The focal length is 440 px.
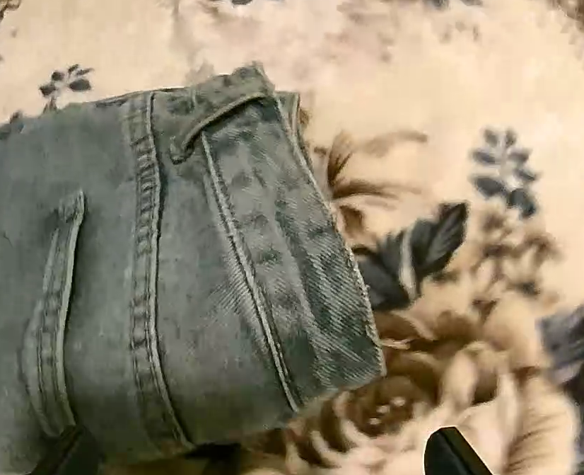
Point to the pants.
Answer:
(66,282)

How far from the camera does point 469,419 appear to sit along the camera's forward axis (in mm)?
203

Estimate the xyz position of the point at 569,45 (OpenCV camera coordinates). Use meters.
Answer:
(0.283, -0.208, 0.348)

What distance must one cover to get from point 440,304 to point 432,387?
4.7 cm

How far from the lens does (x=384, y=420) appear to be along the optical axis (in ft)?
0.645

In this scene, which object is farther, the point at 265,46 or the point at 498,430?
the point at 265,46

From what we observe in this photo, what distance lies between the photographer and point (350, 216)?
10.02 inches

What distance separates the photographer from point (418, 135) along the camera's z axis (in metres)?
0.283

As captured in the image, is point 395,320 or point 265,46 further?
point 265,46

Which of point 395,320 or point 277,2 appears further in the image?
point 277,2

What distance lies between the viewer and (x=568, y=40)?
1.155ft

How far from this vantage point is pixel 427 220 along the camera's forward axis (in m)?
0.255

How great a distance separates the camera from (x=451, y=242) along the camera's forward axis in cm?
24.9

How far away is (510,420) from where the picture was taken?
20.3cm

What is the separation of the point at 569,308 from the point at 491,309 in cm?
6.0

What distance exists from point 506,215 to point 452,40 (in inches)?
6.79

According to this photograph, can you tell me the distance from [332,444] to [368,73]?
0.255 meters

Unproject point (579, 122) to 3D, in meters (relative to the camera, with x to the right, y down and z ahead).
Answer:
(0.241, -0.106, 0.300)
